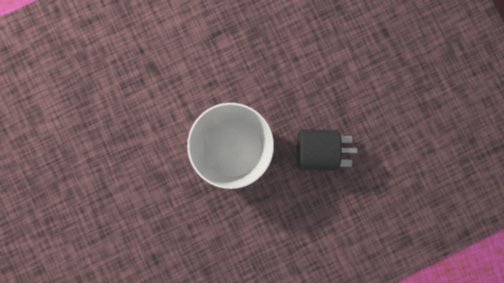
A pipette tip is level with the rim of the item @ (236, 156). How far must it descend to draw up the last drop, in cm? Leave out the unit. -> 4.8
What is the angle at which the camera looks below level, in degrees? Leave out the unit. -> 87
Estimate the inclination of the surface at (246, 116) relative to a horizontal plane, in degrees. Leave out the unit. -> 79
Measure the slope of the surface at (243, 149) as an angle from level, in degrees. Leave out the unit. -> 0
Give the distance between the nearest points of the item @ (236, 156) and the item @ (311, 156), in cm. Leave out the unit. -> 2.5
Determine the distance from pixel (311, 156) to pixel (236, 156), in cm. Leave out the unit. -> 7.2
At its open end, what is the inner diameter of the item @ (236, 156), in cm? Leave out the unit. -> 6.8
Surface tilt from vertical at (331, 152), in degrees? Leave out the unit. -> 87
